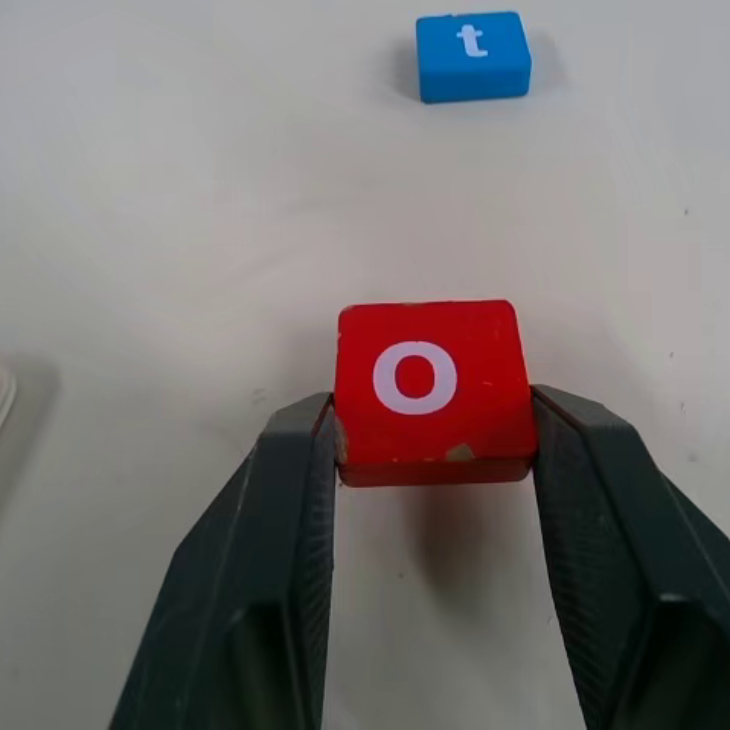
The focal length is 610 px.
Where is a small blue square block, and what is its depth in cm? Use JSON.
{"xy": [474, 55], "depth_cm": 16.1}
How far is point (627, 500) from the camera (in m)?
0.07
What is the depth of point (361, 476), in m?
0.10
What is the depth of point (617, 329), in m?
0.13
